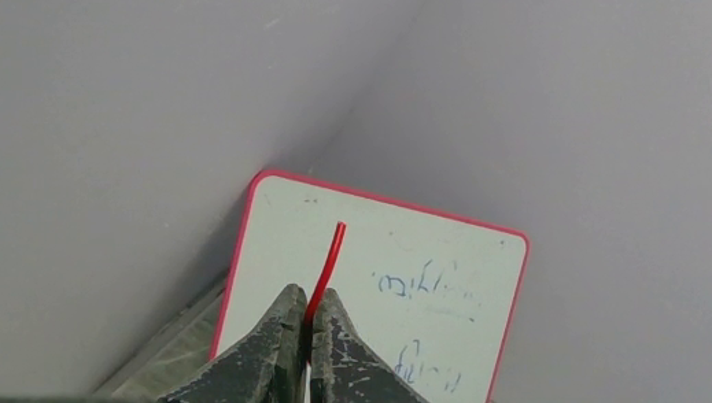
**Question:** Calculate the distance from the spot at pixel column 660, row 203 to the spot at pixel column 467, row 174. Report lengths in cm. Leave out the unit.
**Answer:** 25.7

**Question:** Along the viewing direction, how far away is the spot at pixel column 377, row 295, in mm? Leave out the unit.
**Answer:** 714

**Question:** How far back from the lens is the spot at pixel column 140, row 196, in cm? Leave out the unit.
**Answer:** 39.7

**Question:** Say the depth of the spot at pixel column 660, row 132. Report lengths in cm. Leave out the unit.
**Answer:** 76.2

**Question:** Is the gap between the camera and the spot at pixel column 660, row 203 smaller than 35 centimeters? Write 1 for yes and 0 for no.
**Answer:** 0

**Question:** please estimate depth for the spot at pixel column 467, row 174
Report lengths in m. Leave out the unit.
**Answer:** 0.868

